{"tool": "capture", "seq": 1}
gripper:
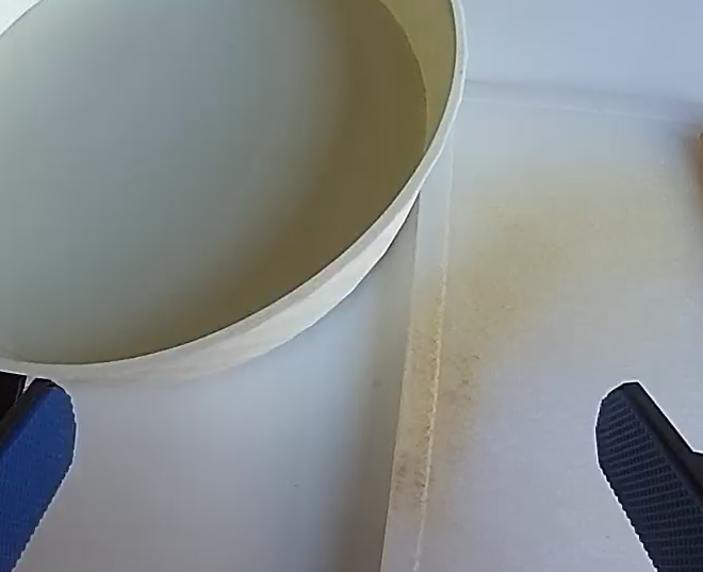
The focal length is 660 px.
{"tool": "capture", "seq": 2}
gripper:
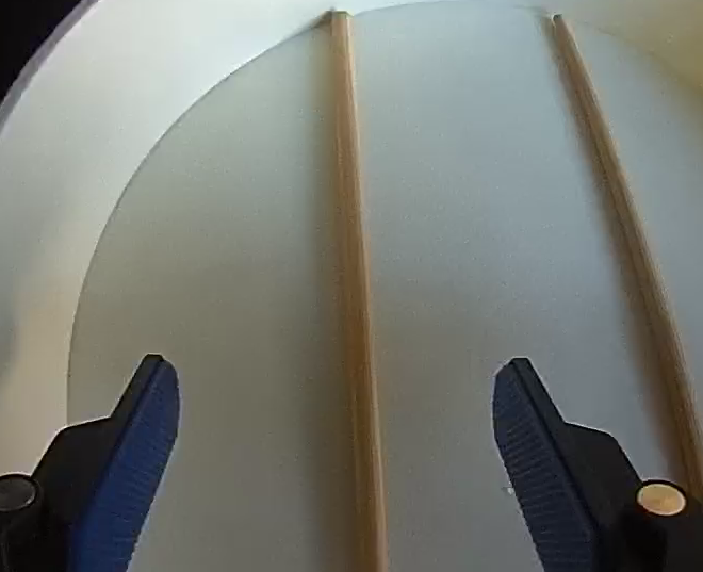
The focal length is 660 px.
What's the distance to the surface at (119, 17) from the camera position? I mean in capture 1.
12.7 inches
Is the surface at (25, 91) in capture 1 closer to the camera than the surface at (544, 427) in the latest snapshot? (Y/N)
N
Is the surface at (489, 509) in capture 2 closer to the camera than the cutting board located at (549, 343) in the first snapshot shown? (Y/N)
Y
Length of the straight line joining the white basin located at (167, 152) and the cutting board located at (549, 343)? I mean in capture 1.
7.5 inches
